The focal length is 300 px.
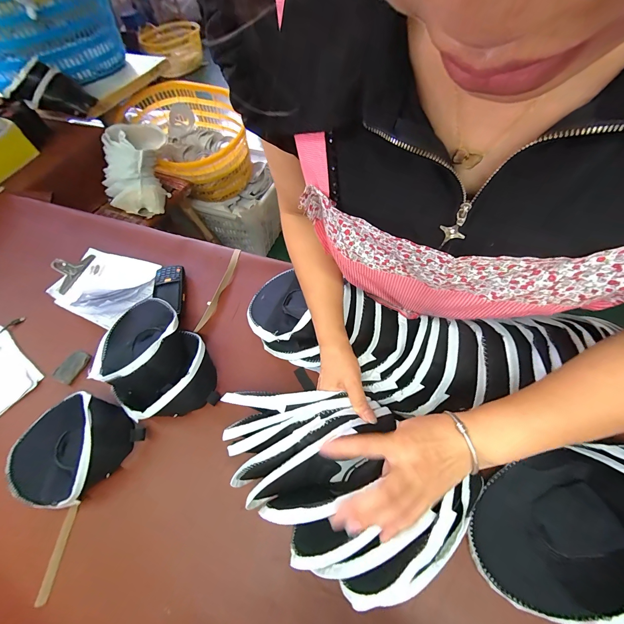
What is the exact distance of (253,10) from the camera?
184mm

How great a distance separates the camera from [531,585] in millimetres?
372

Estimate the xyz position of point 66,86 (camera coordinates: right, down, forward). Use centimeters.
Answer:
(-81.8, -75.3, 99.5)

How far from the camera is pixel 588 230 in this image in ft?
0.62

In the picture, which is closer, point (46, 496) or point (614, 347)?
point (614, 347)

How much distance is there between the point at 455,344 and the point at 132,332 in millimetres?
609

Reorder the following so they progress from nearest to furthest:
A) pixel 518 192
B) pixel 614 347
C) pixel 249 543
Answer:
pixel 518 192 → pixel 614 347 → pixel 249 543

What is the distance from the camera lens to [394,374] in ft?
1.51

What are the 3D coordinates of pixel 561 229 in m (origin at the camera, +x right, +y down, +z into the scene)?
(0.159, -0.053, 0.190)

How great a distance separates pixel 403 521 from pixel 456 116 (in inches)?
13.68

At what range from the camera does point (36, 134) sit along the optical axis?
3.197ft

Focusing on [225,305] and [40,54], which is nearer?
[225,305]

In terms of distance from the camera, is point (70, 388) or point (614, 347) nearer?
point (614, 347)

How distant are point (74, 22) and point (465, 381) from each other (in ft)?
5.13

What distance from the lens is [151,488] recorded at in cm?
49.9

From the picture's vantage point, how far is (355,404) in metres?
0.43

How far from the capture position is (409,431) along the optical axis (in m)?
0.33

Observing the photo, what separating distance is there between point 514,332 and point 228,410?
48.6 centimetres

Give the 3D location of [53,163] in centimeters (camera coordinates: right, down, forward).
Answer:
(-86.4, -49.5, 99.5)

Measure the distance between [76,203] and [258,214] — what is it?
67.5 centimetres

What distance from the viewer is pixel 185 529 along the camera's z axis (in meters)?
0.47

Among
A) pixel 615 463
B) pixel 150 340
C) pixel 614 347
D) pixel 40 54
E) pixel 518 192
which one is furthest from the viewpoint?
pixel 40 54

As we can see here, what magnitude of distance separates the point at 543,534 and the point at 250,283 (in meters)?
0.65
